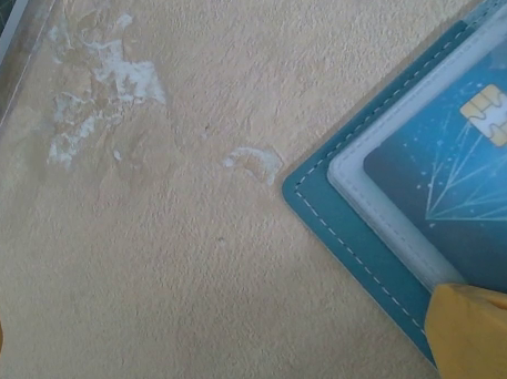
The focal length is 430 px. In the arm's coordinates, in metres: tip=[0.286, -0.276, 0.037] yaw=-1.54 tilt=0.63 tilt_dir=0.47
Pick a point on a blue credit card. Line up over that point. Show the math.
Blue credit card: pixel (472, 168)
Where the gripper would land: (232, 289)
Gap right in the picture ≈ 0.054 m
Gap up in the picture ≈ 0.030 m
Picture right, in the arm's axes = (cos(yaw), sin(yaw)) = (cos(-1.54), sin(-1.54)) = (0.031, -1.000)
Picture up, in the arm's axes = (-sin(yaw), cos(yaw)) = (1.000, 0.031)
Move = gap right × picture right + gap up × picture up = 0.054 × (0.031, -1.000) + 0.030 × (1.000, 0.031) = (0.032, -0.053) m
New position = tip + move = (0.286, -0.276) + (0.032, -0.053) = (0.318, -0.329) m
Distance to move = √(0.032² + (-0.053)²) = 0.062 m
Already lined up (within 0.02 m)? 0.062 ≥ 0.02, so no
